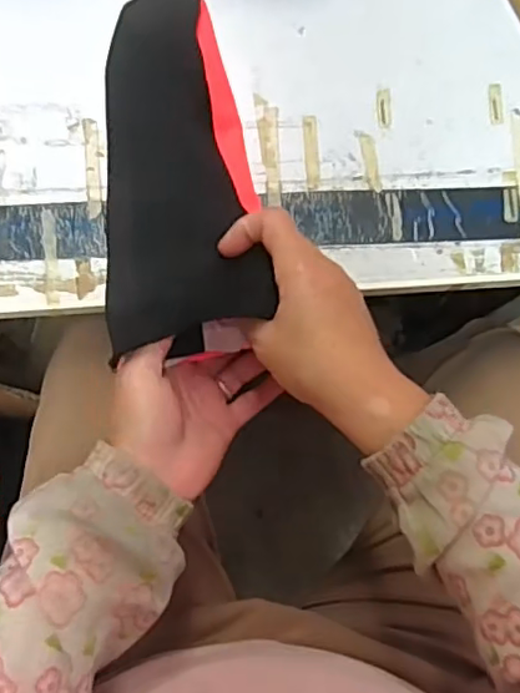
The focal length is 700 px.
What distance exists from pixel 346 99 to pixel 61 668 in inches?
16.13

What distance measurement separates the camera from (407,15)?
51.7 cm

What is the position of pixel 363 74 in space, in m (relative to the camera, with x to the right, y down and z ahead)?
(0.074, -0.195, 0.509)

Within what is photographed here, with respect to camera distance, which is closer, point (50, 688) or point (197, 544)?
point (50, 688)

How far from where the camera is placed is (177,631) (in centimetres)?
47.5

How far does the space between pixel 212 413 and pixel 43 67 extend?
271 millimetres

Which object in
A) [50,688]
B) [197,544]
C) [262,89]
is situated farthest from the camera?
[197,544]

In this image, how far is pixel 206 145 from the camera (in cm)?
44.5

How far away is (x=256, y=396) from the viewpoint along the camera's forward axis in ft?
1.561

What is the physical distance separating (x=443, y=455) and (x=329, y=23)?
33.3 centimetres

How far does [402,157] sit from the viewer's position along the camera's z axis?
499 mm

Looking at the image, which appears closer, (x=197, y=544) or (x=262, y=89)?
(x=262, y=89)

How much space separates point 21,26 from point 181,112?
0.515 ft

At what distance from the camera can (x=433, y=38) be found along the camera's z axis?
51.5 centimetres

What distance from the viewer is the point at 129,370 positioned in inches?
16.27

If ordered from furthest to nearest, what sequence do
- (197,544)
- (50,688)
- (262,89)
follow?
1. (197,544)
2. (262,89)
3. (50,688)

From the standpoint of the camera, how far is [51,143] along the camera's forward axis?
1.586ft

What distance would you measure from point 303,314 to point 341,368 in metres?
0.037

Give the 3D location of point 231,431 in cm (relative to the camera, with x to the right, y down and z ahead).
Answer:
(-1.9, 5.7, 45.9)

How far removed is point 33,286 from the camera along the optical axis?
1.518ft

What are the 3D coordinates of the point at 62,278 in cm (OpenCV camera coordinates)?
(-13.3, -4.5, 46.6)

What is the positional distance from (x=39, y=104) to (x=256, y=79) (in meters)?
0.153
